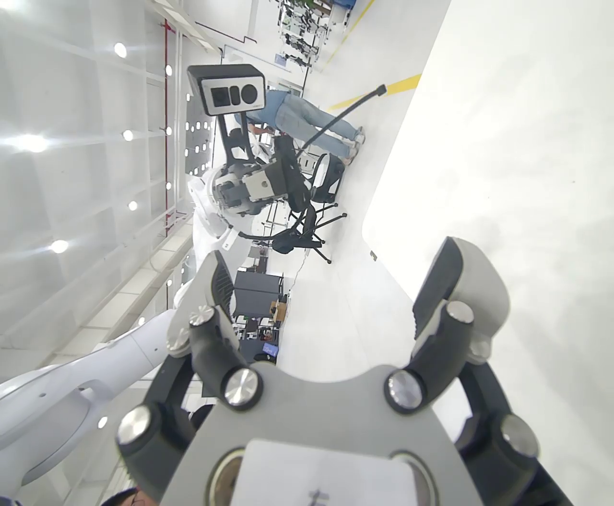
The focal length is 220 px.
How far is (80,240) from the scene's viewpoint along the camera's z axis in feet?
13.132

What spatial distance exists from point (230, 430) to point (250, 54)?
7859 mm

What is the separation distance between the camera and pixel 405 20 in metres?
2.103

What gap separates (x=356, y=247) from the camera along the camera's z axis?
7.022ft

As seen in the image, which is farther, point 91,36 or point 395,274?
point 91,36

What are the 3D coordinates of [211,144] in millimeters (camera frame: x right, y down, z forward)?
(-3364, -2723, 6287)

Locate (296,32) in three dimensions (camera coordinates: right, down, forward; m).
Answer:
(-0.683, -4.860, 5.087)

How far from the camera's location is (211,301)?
0.291ft

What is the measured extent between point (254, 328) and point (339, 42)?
5.984 meters

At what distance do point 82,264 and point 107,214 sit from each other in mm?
1048

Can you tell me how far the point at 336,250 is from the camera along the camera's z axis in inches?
102.73

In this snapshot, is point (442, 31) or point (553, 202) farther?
point (442, 31)

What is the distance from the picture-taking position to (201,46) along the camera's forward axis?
5.915 meters

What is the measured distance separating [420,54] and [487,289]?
7.630 ft

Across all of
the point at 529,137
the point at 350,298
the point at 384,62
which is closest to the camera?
the point at 529,137

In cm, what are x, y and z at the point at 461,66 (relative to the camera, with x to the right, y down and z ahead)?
(23.1, -28.8, 36.3)

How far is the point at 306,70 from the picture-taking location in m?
5.953

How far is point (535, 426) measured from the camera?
18.9cm

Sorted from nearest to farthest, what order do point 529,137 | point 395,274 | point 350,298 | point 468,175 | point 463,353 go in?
point 463,353, point 529,137, point 468,175, point 395,274, point 350,298

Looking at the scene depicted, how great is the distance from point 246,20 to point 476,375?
802.7 centimetres

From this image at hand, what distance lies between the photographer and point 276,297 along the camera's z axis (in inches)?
158.71

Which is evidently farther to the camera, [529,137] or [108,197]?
[108,197]

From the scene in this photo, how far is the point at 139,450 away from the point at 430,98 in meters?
0.565
